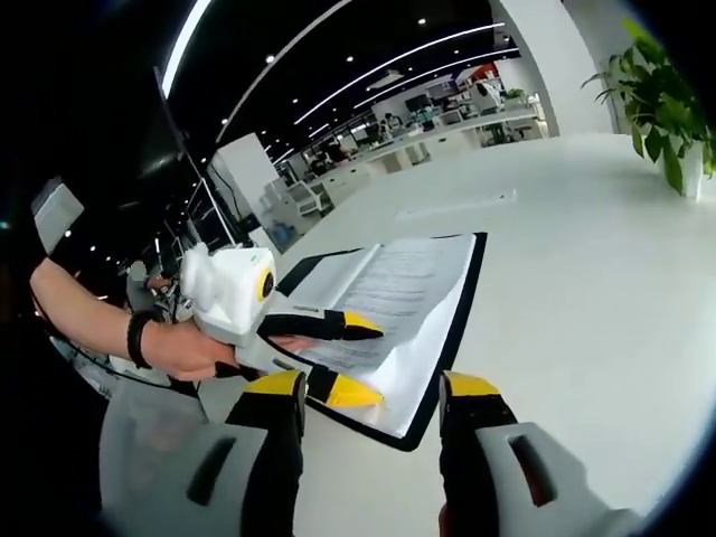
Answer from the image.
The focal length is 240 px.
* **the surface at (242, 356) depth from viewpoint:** 6.6 inches
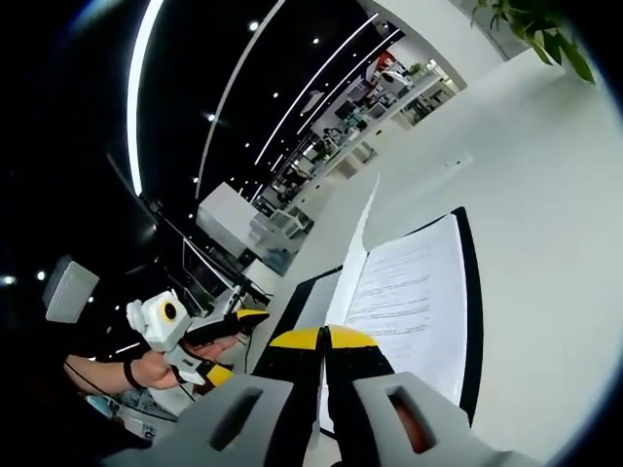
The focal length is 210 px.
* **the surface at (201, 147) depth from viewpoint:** 122.9 inches
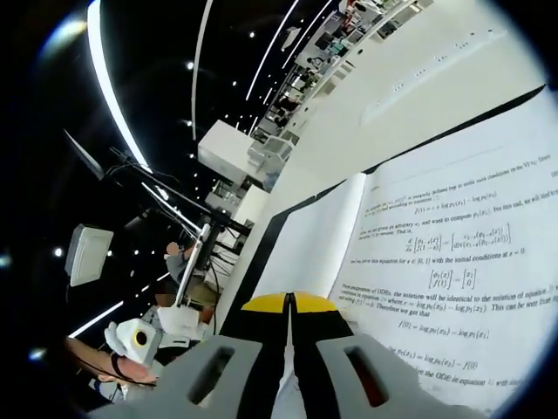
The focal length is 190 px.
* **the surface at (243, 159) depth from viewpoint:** 167.1 inches
